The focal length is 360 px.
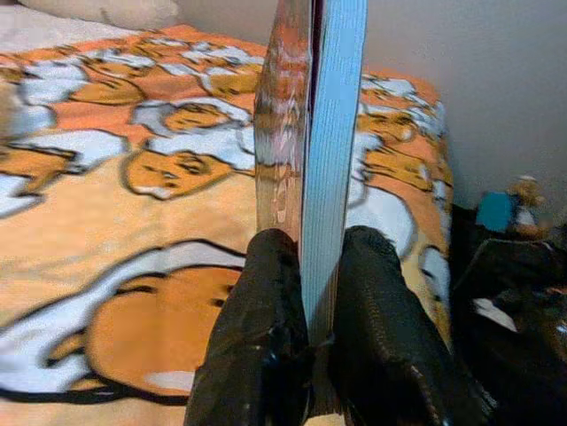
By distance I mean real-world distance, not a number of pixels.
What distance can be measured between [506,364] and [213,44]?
3.916 feet

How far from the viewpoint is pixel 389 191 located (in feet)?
1.564

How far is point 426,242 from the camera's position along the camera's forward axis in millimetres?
428

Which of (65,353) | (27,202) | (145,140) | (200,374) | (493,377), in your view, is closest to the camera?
(200,374)

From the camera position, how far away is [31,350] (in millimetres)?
240

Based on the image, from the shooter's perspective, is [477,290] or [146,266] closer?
[146,266]

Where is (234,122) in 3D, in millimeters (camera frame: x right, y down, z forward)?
(-85, -155, 618)

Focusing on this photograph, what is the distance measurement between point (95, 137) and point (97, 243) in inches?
9.33

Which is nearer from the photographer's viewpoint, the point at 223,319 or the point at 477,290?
the point at 223,319

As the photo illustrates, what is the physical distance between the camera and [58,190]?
38.7 cm

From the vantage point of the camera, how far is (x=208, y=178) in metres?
0.439

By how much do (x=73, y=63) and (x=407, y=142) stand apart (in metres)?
0.705

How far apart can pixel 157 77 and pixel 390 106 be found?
1.665 feet

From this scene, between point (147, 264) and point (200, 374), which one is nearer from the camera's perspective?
point (200, 374)

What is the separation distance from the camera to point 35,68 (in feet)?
2.275

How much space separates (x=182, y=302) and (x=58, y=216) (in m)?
0.174

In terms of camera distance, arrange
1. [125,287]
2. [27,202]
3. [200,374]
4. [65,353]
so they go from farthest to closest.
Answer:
1. [27,202]
2. [125,287]
3. [65,353]
4. [200,374]

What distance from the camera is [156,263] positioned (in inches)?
12.17

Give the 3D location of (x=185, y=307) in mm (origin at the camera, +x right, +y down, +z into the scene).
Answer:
(-75, 72, 276)

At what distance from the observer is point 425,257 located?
0.407m

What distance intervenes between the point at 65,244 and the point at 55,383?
0.438 ft

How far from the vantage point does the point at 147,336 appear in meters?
0.253

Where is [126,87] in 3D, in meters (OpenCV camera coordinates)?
(-0.289, -0.230, 0.660)
